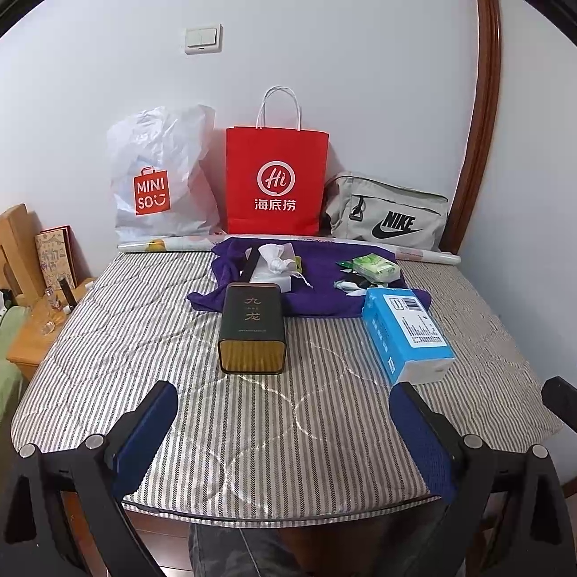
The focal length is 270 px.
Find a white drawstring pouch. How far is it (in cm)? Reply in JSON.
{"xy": [274, 266], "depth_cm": 44.3}
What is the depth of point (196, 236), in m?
0.58
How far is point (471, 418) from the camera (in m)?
0.30
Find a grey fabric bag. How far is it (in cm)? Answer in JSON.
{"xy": [385, 213], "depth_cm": 61.0}
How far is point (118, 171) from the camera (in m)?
0.48
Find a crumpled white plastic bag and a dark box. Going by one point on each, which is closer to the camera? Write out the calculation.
Crumpled white plastic bag: at (159, 177), depth ≈ 48.6 cm
Dark box: at (251, 327), depth ≈ 32.4 cm
Comparison: 32.4 < 48.6
Closer: dark box
